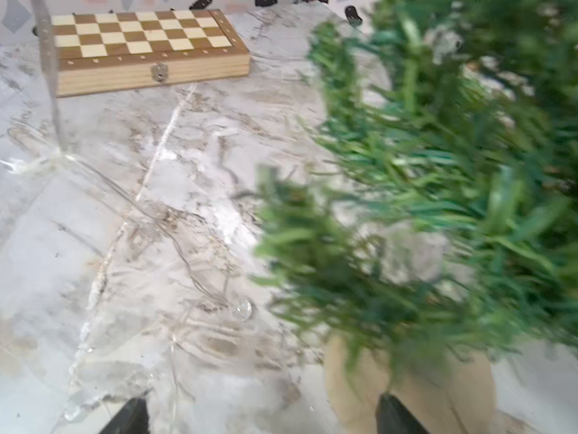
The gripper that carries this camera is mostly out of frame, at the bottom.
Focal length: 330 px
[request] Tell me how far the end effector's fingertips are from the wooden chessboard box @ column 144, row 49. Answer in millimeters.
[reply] around 416 millimeters
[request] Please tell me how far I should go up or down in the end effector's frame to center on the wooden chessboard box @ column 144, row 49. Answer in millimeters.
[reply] up: 88 millimeters
